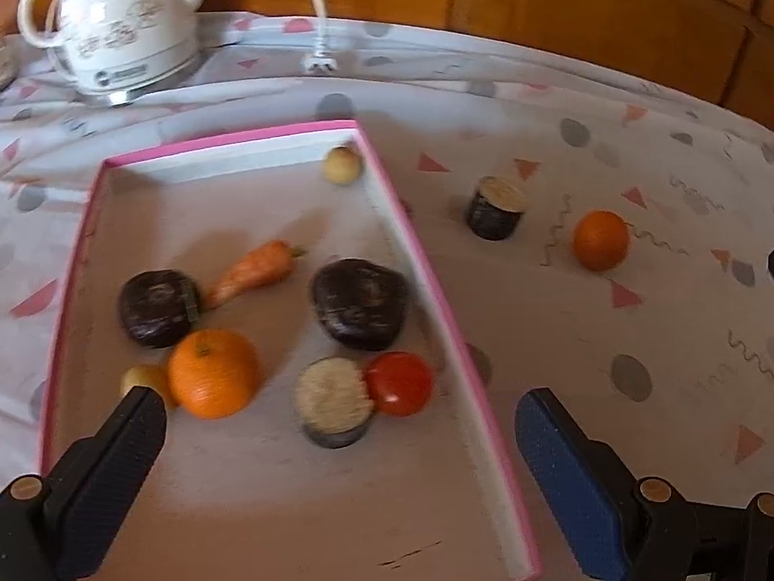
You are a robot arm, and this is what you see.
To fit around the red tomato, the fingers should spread 30 millimetres.
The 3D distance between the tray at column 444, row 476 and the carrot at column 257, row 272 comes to 139 millimetres.
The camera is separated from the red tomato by 192 millimetres.
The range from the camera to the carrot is 243 millimetres.
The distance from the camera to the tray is 183 millimetres.
